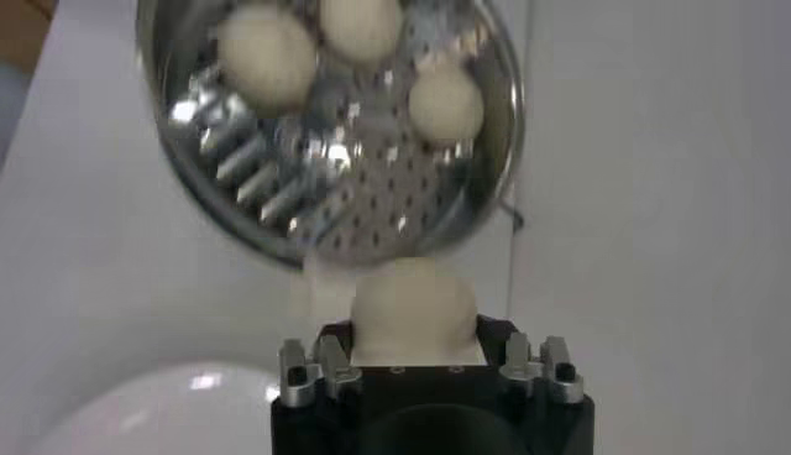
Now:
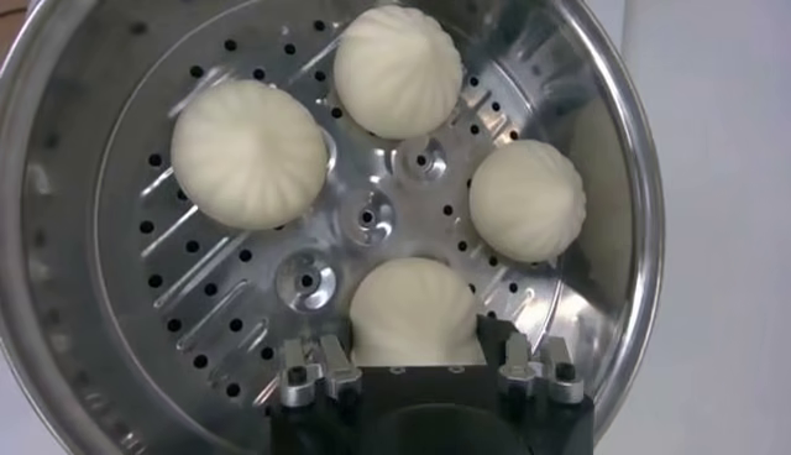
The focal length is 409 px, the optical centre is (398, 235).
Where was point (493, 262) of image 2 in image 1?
[426, 148]
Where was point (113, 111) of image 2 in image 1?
[178, 20]
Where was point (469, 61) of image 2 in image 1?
[408, 18]
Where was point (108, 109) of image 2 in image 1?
[176, 17]
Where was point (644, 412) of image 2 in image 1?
[541, 293]
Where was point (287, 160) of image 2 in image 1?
[296, 53]
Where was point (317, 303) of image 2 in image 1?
[308, 160]
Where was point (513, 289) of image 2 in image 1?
[439, 168]
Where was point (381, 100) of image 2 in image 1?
[352, 28]
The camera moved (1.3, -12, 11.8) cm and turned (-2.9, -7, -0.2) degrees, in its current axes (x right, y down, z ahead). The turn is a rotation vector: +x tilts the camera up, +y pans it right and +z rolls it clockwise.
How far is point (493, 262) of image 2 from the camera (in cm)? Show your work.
Same point in image 1: (426, 148)
Lens distortion: small
Without the rotation = (426, 148) rotated by (2.9, 7, 0.2) degrees = (478, 125)
Disparity in y = 125 - 262 = -137 px
Pixels from centre = 125 - 235 = -110 px
Depth = (focal length · move down - pixels from centre · move ahead) / disparity = (409 · (-12) - (-110) · 11.8) / (-137) = (-4908 - (-1298)) / (-137) = -3610 / (-137) = 26.4 cm
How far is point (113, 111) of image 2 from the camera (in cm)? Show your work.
Same point in image 1: (178, 20)
Lens distortion: small
Without the rotation = (178, 20) rotated by (2.9, 7, 0.2) degrees = (235, 5)
Disparity in x = 235 - 113 = 122 px
Pixels from centre = 235 - 398 = -163 px
Depth = (focal length · move right - pixels from centre · move ahead) / disparity = (409 · 1.3 - (-163) · 11.8) / 122 = (531.7 - (-1923.4)) / 122 = 2455.1 / 122 = 20.1 cm
